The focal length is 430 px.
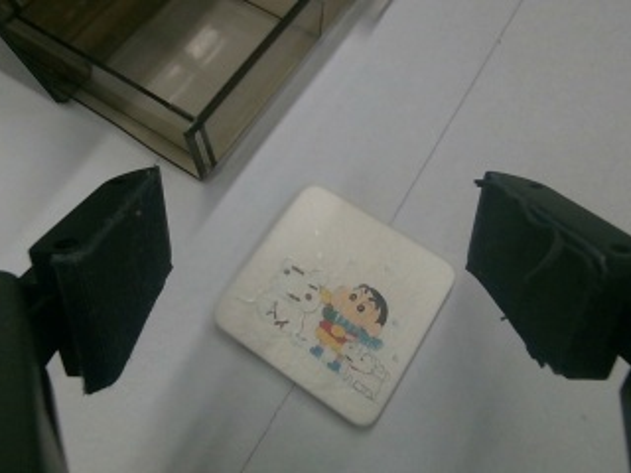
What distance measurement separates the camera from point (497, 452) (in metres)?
0.123

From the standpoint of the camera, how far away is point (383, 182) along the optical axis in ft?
0.505

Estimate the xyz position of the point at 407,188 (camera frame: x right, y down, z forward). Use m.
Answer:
(0.032, -0.017, 0.153)

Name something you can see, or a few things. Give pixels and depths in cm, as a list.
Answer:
- flat cartoon tile (334, 302): 13.5 cm

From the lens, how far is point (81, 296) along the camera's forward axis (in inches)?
2.54

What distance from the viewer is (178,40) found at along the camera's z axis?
0.174 meters

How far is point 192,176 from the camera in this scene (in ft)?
0.503

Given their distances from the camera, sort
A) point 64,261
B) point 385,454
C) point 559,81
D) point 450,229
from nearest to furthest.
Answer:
point 64,261, point 385,454, point 450,229, point 559,81

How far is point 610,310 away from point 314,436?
8.5 cm

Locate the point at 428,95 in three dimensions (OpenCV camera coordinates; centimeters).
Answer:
(4.4, -5.5, 16.8)

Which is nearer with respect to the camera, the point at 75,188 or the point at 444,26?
the point at 75,188

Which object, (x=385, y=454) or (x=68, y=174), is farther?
(x=68, y=174)

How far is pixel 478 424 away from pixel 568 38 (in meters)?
0.157

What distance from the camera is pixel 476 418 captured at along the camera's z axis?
12.6 centimetres

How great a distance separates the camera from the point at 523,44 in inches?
7.04

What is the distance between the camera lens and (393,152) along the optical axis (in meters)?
0.158

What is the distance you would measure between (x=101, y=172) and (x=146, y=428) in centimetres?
9.1
